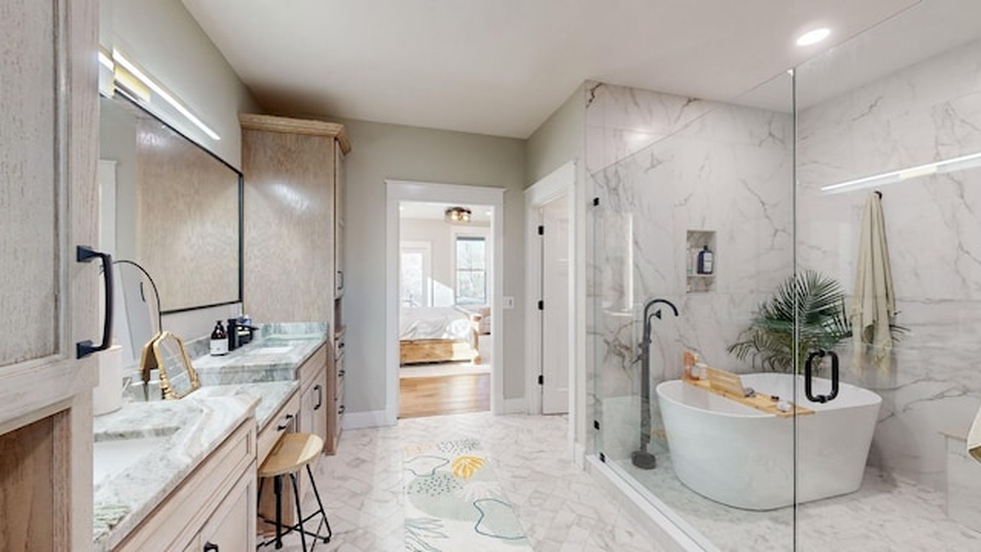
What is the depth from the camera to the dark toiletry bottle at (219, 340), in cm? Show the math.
Opposite edges: (217, 320), (219, 355)
Physical size across the view: about 20.9 cm
Size in pixels = sqrt((219 - 217)^2 + (355 - 320)^2) = 35 px
Focal length: about 390 px
Depth = focal length * physical size / size in pixels = 390 * 20.9 / 35 = 232.9 cm
